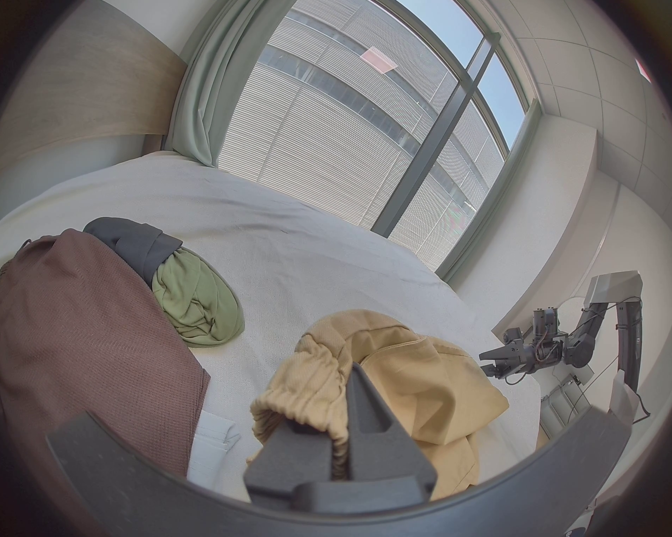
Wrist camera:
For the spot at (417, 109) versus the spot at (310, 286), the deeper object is the spot at (417, 109).
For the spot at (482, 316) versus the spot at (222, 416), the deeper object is the spot at (482, 316).
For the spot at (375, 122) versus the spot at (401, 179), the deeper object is the spot at (401, 179).
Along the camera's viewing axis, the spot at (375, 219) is 149.1 cm out.
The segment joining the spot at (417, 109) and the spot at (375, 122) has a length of 41.0 cm.
